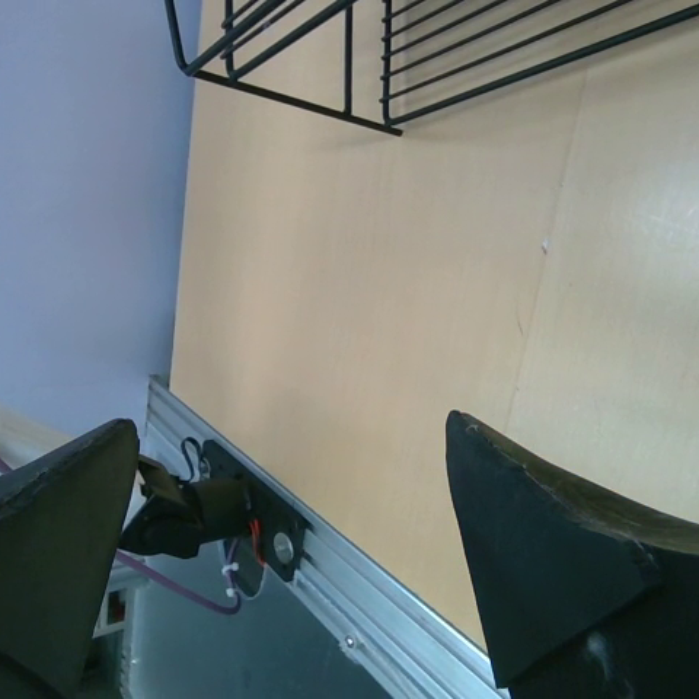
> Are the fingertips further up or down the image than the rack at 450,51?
Down
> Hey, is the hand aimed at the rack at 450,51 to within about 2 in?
No
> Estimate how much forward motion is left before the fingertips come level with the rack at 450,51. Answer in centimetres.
30.4 cm
